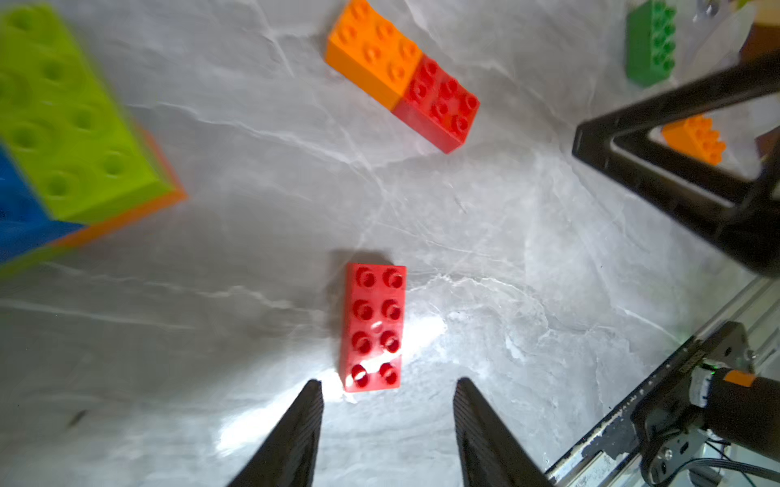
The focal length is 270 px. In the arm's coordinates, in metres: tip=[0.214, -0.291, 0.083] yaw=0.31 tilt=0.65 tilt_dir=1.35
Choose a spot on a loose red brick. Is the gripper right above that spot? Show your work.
Loose red brick: at (373, 326)
Where the gripper would land: (352, 350)
Offset right in the image ≈ 0.012 m
Offset up in the image ≈ 0.011 m
Image right, in the arm's axes = (cos(yaw), sin(yaw)) = (cos(0.31), sin(0.31)) = (0.952, 0.305)
Image up, in the arm's axes = (-sin(yaw), cos(yaw)) = (-0.305, 0.952)
Move = offset right · image right + offset up · image up = 0.012 · (0.952, 0.305) + 0.011 · (-0.305, 0.952) = (0.008, 0.014) m
Goal = tip + move = (0.214, -0.291) + (0.008, 0.014) = (0.222, -0.277) m
Length of the move = √(0.008² + 0.014²) = 0.016 m
Lined up (within 0.02 m)? 0.016 < 0.02, so yes
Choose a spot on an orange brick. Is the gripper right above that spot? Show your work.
Orange brick: at (694, 138)
Where the gripper would land: (352, 350)
Offset right in the image ≈ 0.345 m
Offset up in the image ≈ 0.159 m
Image right, in the arm's axes = (cos(yaw), sin(yaw)) = (cos(0.31), sin(0.31)) = (0.952, 0.305)
Image up, in the arm's axes = (-sin(yaw), cos(yaw)) = (-0.305, 0.952)
Move = offset right · image right + offset up · image up = 0.345 · (0.952, 0.305) + 0.159 · (-0.305, 0.952) = (0.280, 0.257) m
Goal = tip + move = (0.214, -0.291) + (0.280, 0.257) = (0.494, -0.034) m
Length of the move = √(0.280² + 0.257²) = 0.380 m
Lined up (within 0.02 m)? 0.380 ≥ 0.02, so no
